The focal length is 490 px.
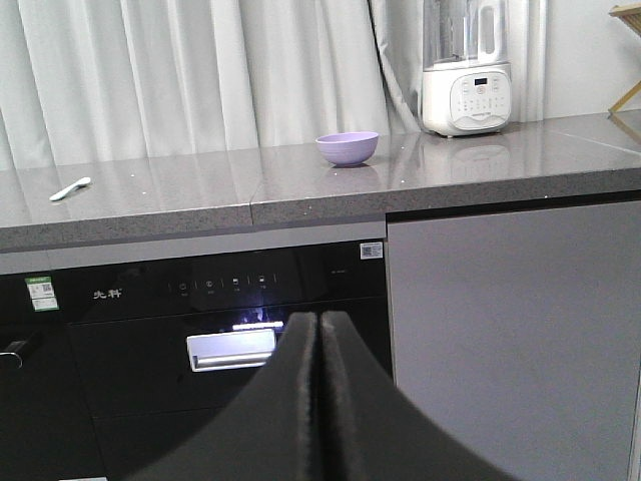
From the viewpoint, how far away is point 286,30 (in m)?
1.374

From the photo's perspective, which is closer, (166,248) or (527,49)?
(166,248)

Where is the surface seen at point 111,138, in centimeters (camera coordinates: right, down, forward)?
(-60.8, -24.9, 146.3)

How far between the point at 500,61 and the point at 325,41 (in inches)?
18.63

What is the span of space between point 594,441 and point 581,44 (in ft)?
3.305

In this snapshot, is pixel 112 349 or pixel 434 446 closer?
pixel 434 446

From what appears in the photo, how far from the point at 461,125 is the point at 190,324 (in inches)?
30.98

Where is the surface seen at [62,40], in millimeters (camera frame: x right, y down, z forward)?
(-715, -509, 1398)

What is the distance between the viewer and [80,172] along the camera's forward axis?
131.8 centimetres

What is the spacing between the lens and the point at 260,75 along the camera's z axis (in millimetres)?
1428

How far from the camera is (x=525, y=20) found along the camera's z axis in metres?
1.343

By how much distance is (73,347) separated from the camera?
944 mm

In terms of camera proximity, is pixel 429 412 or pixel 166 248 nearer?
pixel 166 248

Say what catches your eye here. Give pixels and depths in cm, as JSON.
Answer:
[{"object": "white blender", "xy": [467, 71], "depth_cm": 120.7}]

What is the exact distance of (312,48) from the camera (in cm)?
140.1

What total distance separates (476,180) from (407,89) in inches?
26.88

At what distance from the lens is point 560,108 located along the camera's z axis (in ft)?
4.711

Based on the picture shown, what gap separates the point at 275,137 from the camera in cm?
147.0
